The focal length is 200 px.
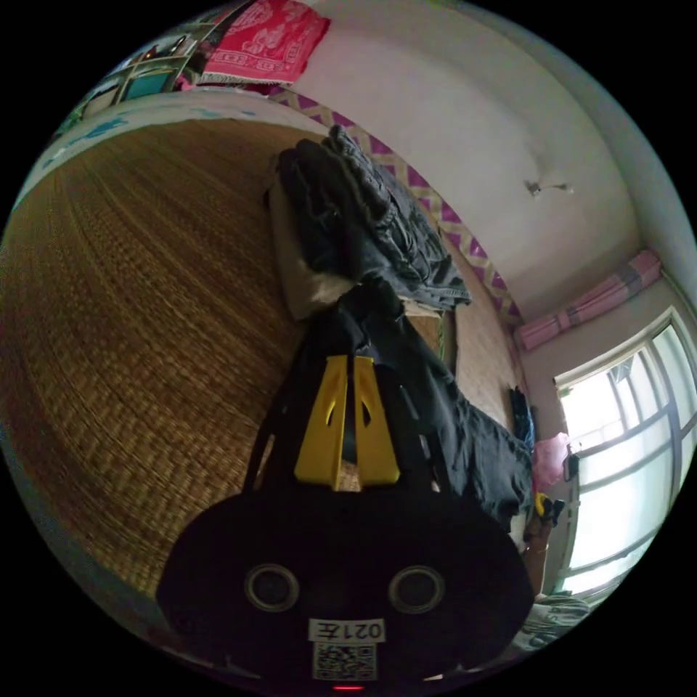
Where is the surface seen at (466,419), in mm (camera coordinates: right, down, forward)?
(291, 161, 473)

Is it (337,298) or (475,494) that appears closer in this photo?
(337,298)

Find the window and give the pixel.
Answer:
(624, 450)

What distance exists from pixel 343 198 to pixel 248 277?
0.515 ft

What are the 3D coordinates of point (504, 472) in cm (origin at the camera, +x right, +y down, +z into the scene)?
(54.7, 41.7, 55.6)

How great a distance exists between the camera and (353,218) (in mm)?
216

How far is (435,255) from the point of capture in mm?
419

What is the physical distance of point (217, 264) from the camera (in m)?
0.215

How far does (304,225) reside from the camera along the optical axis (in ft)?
0.776

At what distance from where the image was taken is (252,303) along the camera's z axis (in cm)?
23.0

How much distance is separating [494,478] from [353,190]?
772mm

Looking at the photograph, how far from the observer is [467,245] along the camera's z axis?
1.809 meters

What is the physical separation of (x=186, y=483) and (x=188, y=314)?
168mm

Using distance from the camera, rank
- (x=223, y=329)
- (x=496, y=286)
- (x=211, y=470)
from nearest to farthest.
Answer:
(x=211, y=470)
(x=223, y=329)
(x=496, y=286)

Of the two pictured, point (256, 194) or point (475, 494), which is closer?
point (256, 194)

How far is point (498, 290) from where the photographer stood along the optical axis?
202.5cm

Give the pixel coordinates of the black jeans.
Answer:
[465, 435]

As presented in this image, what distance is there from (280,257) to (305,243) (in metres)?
0.041

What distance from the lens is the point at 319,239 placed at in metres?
0.236

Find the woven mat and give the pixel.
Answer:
(131,305)
